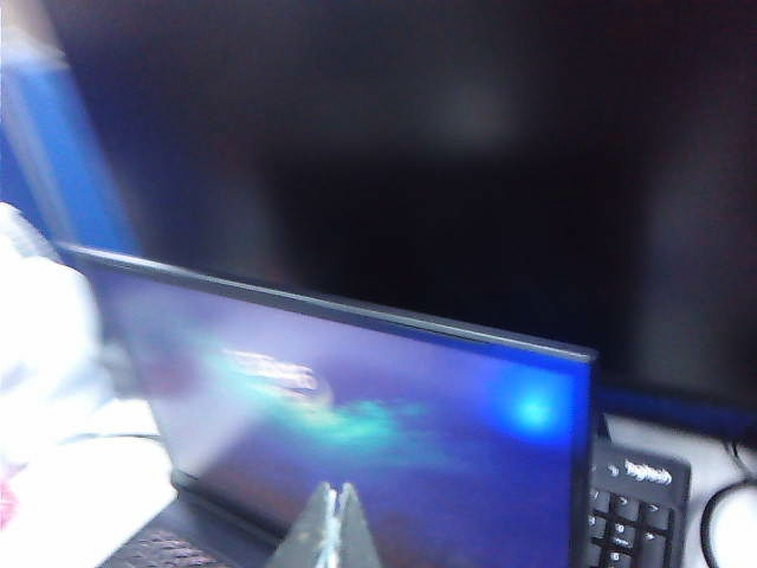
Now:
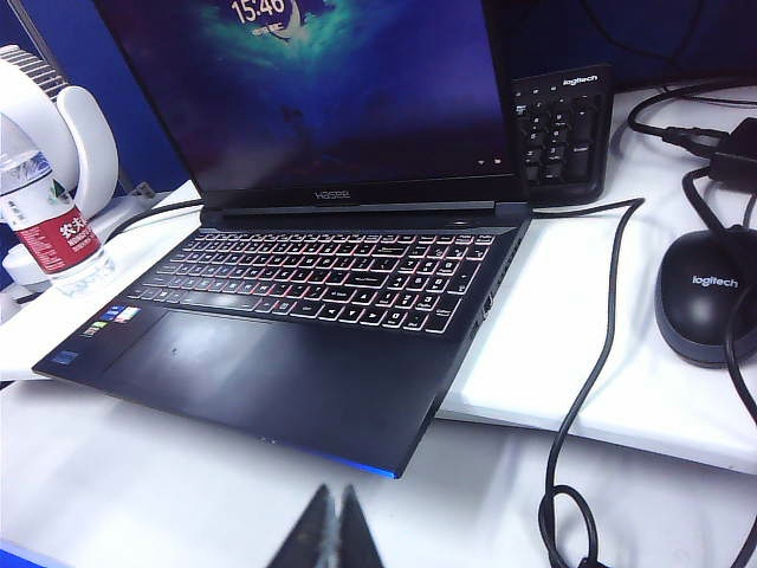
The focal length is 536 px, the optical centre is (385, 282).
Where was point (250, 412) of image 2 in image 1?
out of view
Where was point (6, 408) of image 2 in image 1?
out of view
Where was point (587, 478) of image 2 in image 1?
out of view
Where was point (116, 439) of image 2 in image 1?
out of view
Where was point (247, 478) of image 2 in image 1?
out of view
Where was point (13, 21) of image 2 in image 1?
[29, 153]
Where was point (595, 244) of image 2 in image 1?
out of view
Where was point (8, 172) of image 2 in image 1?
out of view
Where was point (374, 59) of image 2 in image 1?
[413, 484]
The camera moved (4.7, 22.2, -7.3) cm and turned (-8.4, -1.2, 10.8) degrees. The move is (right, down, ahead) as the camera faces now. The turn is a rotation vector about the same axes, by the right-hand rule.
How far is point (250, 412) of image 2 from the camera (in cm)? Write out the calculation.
In image 1: out of view, so can't triangulate
Estimated depth ≈ 31.5 cm
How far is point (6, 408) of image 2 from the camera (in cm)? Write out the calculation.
In image 1: out of view, so can't triangulate
Estimated depth ≈ 54.4 cm
